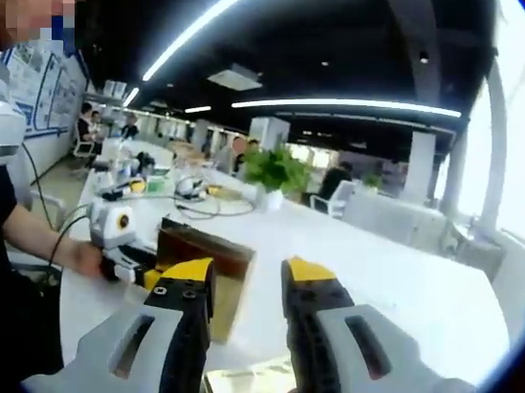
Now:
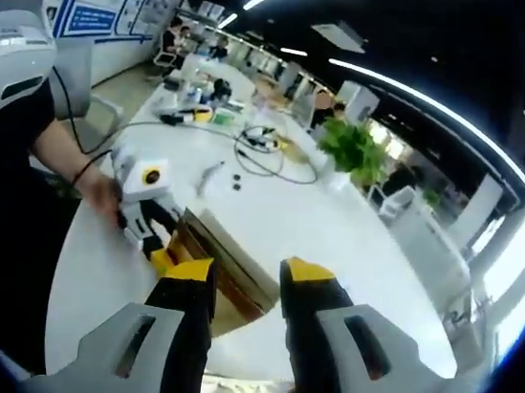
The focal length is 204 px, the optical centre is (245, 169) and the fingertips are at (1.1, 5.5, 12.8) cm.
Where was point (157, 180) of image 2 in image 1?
[127, 224]
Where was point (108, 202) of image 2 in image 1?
[90, 257]
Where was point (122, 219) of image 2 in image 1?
[109, 263]
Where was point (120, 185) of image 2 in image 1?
[99, 235]
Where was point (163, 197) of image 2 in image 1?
[134, 241]
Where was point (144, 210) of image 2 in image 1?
[124, 252]
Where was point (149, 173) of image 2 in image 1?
[121, 217]
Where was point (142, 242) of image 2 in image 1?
[133, 271]
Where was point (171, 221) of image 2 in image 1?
[148, 255]
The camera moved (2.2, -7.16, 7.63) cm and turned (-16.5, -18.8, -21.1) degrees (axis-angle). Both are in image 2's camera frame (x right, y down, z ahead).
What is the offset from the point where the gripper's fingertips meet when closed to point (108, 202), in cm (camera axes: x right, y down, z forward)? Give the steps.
Match in image 1: (90, 257)
Lens distortion: too large to triangulate
Depth ≈ 25.5 cm
Right of the camera ≈ -20.8 cm
Down from the camera ≈ 5.0 cm
From the fingertips = (right, down, depth) - fingertips = (-20.8, 5.0, 25.5) - (1.1, 5.5, 12.8) = (-21.9, -0.5, 12.7) cm
Is that point where the fingertips would close? no
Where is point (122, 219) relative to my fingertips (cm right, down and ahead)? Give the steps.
Match in image 1: (109, 263)
Lens distortion: too large to triangulate
Depth ≈ 23.7 cm
Right of the camera ≈ -16.9 cm
Down from the camera ≈ 6.9 cm
From the fingertips = (right, down, depth) - fingertips = (-16.9, 6.9, 23.7) - (1.1, 5.5, 12.8) = (-18.0, 1.4, 10.9) cm
Is that point where the fingertips would close? no
